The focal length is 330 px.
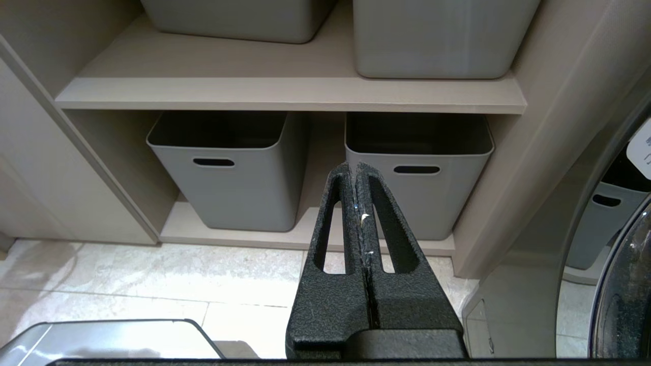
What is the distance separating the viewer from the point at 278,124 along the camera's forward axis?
0.86 meters

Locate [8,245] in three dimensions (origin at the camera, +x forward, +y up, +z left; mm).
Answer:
(832, -163, 818)

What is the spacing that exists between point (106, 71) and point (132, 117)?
14.1cm

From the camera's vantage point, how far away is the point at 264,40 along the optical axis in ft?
1.95

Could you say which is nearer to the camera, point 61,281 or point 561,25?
point 561,25

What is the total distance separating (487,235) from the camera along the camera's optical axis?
1.995 feet

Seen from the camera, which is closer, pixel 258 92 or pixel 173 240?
pixel 258 92

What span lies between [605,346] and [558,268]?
0.09 m

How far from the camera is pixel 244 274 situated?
0.77 metres

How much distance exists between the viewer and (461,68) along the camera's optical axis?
47.0 centimetres

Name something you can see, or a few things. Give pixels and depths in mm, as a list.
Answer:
- floor tiles [153,275]: 776 mm

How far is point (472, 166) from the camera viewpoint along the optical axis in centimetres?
55.7

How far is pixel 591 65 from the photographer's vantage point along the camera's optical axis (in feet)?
1.15

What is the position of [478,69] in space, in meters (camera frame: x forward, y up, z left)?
(0.469, 0.161, -0.216)

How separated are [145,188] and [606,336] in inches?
31.89

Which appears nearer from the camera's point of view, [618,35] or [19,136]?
[618,35]

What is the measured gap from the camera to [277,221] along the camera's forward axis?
751 mm

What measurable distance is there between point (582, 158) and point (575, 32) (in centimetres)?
14.0
